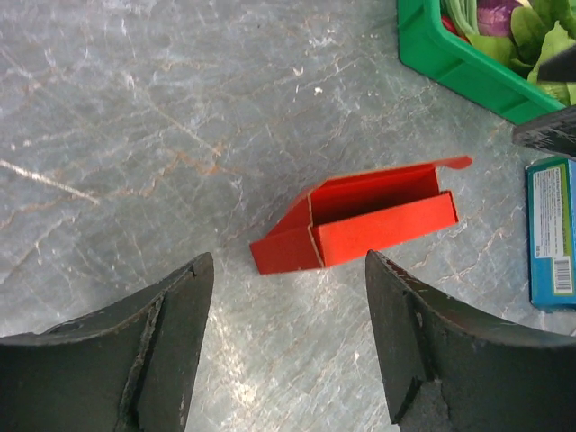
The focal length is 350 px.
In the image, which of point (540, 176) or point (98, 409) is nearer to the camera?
point (98, 409)

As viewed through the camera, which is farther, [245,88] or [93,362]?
[245,88]

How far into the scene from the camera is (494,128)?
0.465 meters

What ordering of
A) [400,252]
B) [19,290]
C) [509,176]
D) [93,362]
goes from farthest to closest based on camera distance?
[509,176], [400,252], [19,290], [93,362]

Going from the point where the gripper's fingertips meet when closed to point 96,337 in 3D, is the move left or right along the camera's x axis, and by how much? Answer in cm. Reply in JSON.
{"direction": "left", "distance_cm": 3.6}

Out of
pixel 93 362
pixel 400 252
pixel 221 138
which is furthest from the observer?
pixel 400 252

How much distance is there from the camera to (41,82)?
0.705 ft

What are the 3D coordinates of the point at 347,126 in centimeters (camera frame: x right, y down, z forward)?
(5.1, -8.5, 33.4)

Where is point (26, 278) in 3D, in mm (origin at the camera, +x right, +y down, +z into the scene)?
(-145, 33, 189)

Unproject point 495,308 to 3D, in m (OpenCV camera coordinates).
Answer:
(0.218, 0.099, 0.378)

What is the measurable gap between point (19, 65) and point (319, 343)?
269mm

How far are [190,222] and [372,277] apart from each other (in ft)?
0.476

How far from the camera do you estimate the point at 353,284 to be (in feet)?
0.964

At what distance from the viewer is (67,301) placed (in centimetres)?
19.6

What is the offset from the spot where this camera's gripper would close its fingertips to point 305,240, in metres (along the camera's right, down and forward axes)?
(0.009, -0.006, 0.046)

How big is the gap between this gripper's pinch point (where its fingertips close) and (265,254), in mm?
92

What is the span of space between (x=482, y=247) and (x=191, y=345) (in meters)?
0.370

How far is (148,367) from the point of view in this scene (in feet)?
0.274

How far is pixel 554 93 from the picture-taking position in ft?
1.412

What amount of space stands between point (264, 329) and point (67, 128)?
0.182 meters

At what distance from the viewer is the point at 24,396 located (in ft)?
0.165

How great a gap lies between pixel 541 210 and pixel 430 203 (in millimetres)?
293

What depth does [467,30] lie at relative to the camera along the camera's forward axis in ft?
1.278

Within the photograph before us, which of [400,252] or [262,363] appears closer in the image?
[262,363]

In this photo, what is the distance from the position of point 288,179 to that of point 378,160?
0.348 ft

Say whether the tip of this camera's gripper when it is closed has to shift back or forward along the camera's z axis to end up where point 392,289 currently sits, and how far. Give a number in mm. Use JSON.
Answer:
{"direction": "back", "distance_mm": 40}

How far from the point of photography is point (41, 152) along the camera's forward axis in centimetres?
20.6
